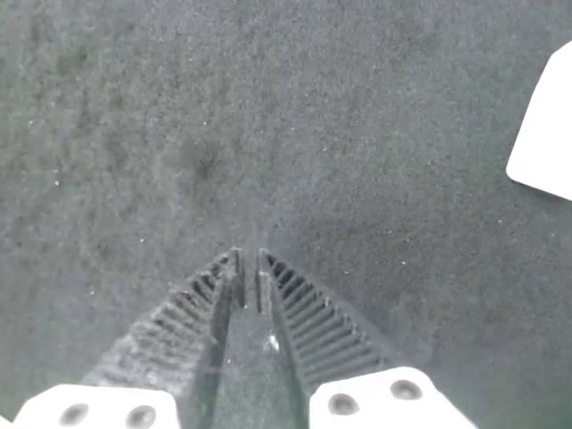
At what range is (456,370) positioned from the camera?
142mm

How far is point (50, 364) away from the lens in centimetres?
14.8

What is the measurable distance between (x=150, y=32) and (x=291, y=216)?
84mm

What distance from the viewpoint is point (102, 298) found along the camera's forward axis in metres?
0.147

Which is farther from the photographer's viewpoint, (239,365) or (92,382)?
(239,365)

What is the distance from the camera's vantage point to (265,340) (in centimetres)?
14.4

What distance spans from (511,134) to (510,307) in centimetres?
6.0

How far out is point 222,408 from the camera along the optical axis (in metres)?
0.145

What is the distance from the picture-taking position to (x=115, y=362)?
0.085 meters

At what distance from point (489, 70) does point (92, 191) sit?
0.147 metres

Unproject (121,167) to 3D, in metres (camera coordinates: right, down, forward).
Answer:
(-0.058, -0.015, 0.147)

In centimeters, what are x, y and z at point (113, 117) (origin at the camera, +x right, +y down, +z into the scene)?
(-6.0, -3.3, 14.7)

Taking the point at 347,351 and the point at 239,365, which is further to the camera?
the point at 239,365

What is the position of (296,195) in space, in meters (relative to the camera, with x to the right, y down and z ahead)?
(0.005, -0.005, 0.145)

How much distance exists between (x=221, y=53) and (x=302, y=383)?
11.5 cm

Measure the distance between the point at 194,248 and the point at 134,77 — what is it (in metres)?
0.065

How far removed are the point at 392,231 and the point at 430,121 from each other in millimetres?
41

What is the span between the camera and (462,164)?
0.470 ft

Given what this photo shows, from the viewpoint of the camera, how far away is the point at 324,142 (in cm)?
14.5

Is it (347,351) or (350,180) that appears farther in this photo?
(350,180)

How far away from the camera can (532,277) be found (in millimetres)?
142
